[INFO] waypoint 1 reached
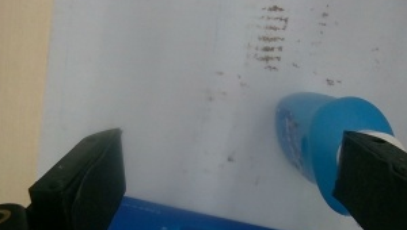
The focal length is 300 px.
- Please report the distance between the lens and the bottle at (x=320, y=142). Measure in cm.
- 18.6 cm.
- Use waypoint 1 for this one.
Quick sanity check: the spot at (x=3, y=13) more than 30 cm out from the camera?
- Yes.
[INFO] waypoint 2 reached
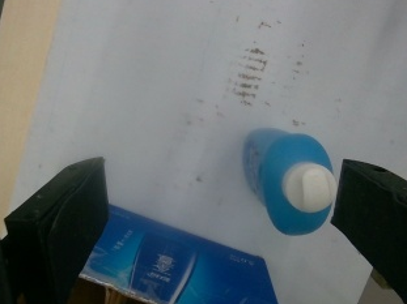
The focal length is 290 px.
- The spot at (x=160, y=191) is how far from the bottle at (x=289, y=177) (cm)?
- 22.7 cm.
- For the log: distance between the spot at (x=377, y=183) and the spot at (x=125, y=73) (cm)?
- 34.7 cm.
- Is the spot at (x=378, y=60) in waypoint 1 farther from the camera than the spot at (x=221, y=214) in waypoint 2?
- No.
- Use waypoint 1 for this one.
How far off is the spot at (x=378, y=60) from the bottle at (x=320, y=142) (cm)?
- 20.4 cm.
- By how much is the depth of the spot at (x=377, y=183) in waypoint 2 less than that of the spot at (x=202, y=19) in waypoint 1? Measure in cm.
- 26.4 cm.
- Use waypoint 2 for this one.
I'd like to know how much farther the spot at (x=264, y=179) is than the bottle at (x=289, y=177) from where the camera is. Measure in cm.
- 3.0 cm.
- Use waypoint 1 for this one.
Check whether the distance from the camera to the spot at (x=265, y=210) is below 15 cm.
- No.
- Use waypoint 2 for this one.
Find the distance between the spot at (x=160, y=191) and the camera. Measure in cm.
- 38.4 cm.
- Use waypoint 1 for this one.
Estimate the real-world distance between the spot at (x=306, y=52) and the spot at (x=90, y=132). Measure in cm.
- 27.8 cm.
